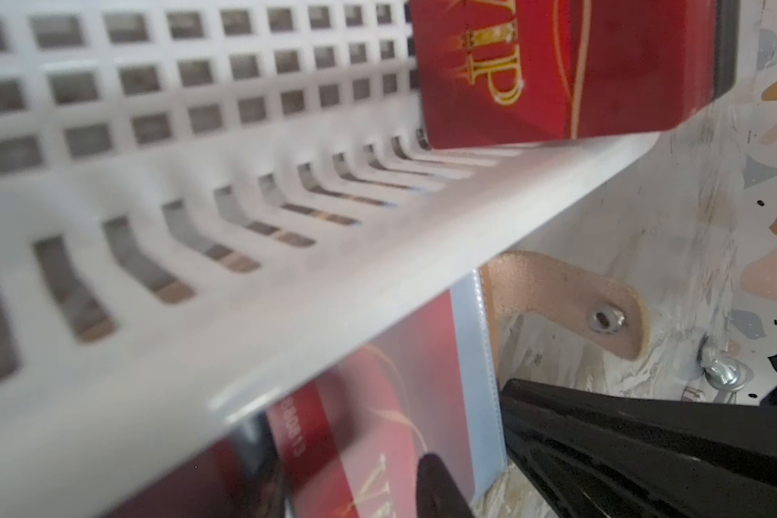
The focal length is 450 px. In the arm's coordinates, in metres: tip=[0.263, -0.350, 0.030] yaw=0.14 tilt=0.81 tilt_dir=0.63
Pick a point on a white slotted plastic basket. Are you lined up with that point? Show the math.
White slotted plastic basket: pixel (84, 193)
Going straight down, the gripper lands at: (337, 470)
Error right in the picture ≈ -0.042 m
Error up in the picture ≈ 0.058 m
Picture right, in the arm's axes = (cos(yaw), sin(yaw)) = (cos(0.14), sin(0.14)) = (0.990, 0.140)
Picture up, in the arm's axes = (-sin(yaw), cos(yaw)) = (-0.140, 0.990)
Move = error right × picture right + error up × picture up = -0.042 × (0.990, 0.140) + 0.058 × (-0.140, 0.990) = (-0.050, 0.052) m
Goal = tip + move = (0.263, -0.350) + (-0.050, 0.052) = (0.213, -0.298) m
Length of the move = √((-0.050)² + 0.052²) = 0.072 m
Lined up (within 0.02 m)? 0.072 ≥ 0.02, so no
